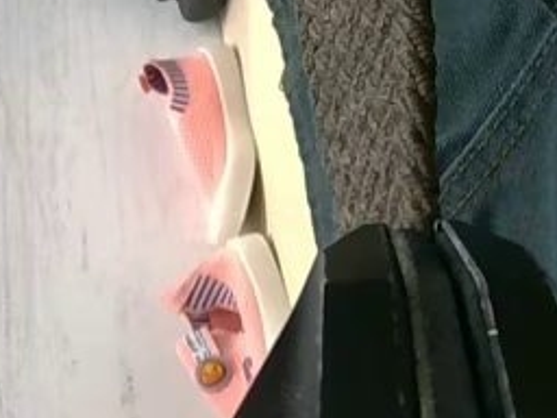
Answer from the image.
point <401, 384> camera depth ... 6 cm
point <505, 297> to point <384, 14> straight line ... 6 cm
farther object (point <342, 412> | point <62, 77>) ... Point <62, 77>
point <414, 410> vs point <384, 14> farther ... Point <384, 14>
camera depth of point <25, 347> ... 64 cm
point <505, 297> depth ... 7 cm
